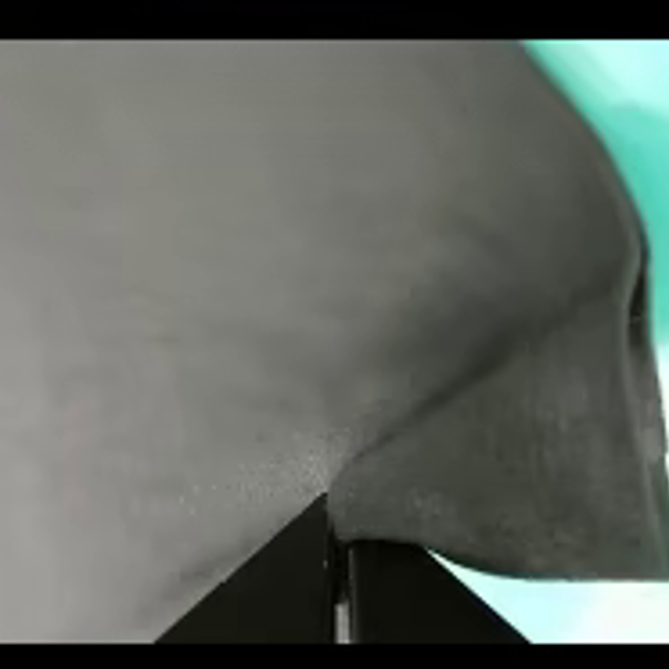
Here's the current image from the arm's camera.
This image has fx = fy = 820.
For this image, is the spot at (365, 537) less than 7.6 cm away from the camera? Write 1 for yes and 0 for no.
0

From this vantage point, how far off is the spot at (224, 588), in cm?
11.9 cm

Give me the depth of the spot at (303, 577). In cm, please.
12.4 cm

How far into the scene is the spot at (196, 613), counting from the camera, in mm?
111 mm

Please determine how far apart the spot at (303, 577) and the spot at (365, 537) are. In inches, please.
0.9 in

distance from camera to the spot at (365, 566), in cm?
13.2 cm

